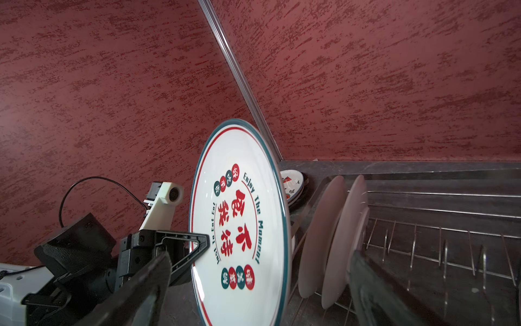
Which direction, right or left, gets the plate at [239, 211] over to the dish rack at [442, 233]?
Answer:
right
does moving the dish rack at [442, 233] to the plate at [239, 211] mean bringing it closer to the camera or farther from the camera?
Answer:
closer
